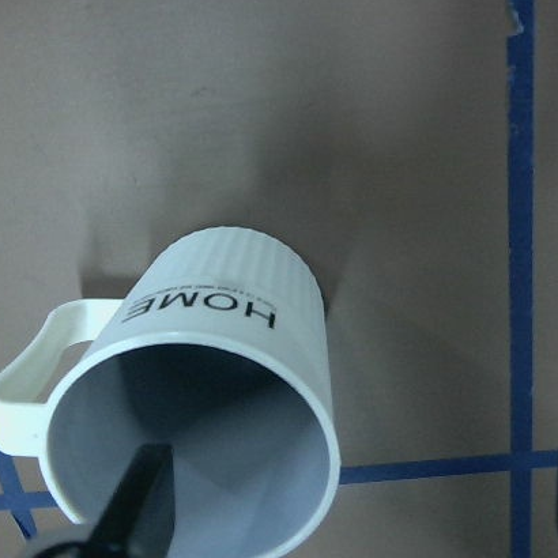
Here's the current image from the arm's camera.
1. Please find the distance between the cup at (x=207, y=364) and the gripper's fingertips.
About 12.5 cm straight-line.
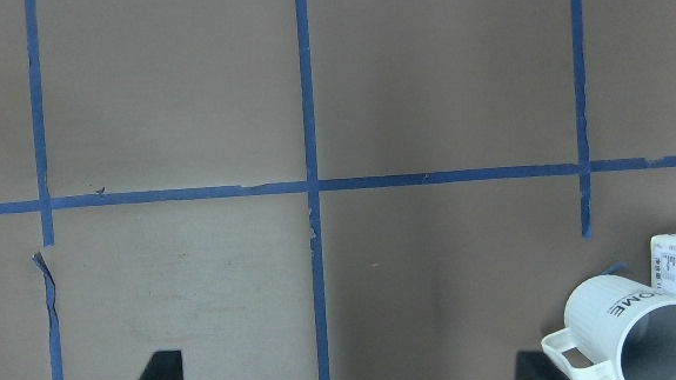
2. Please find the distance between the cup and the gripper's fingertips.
About 33.6 cm straight-line.
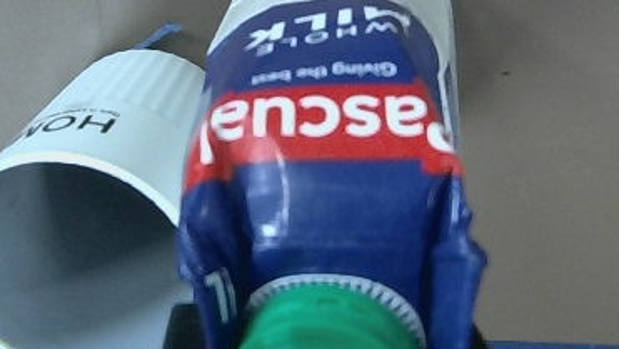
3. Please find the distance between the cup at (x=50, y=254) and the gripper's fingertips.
About 15.3 cm straight-line.
